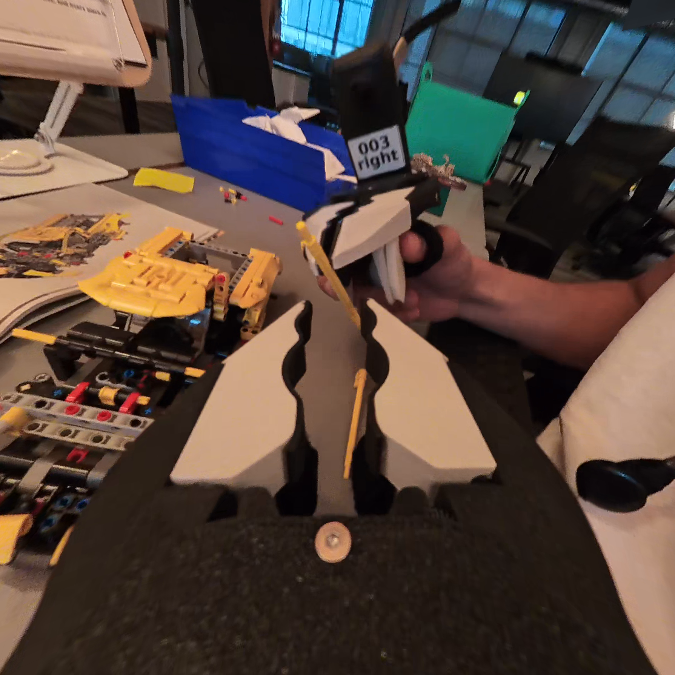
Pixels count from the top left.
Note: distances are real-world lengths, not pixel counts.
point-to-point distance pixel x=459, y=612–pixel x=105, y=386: 20.1 centimeters
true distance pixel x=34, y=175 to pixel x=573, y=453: 65.7 centimeters
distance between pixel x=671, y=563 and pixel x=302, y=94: 587.0 centimeters
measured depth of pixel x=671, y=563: 16.9 centimeters
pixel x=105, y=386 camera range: 17.7 centimeters
